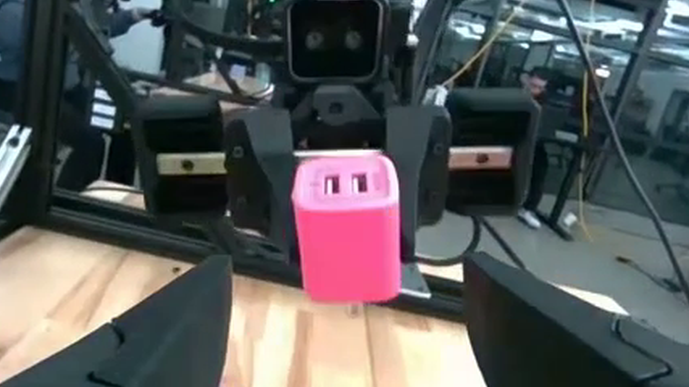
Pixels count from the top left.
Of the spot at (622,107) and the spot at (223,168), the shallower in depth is the spot at (223,168).
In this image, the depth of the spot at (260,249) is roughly 0.6 m.
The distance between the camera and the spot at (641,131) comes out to 4.6 m.
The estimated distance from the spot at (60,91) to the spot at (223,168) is 0.4 m.
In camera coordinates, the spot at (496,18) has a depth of 4.2 m.
